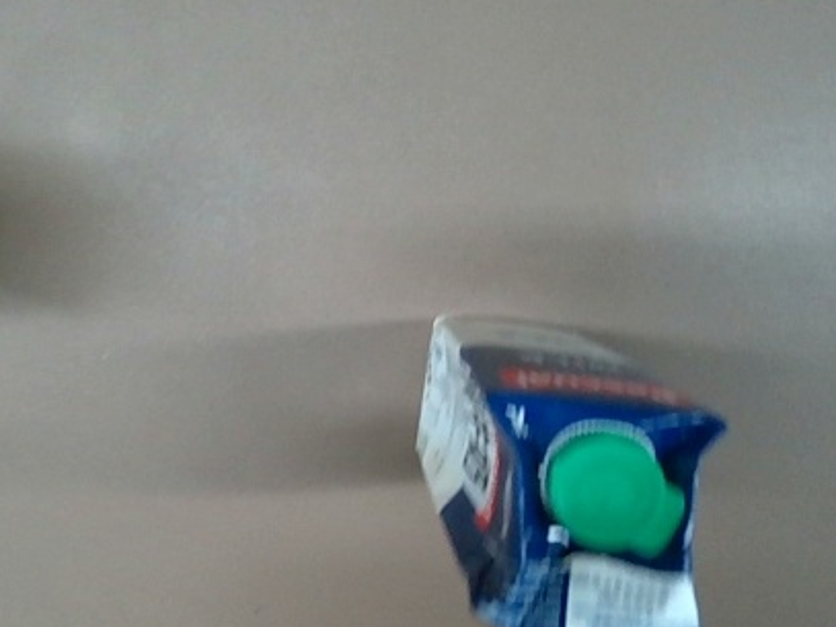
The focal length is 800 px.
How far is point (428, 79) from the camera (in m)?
0.384
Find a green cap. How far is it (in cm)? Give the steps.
Location: (609, 492)
Opposite edges: (543, 492), (680, 492)
Apparent span = 680 - 543 = 137 px
Real span ~ 3.9 cm
Depth = focal length * real span / apparent span = 800 * 3.9 / 137 = 22.8 cm
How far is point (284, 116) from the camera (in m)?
0.388
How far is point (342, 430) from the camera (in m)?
0.424
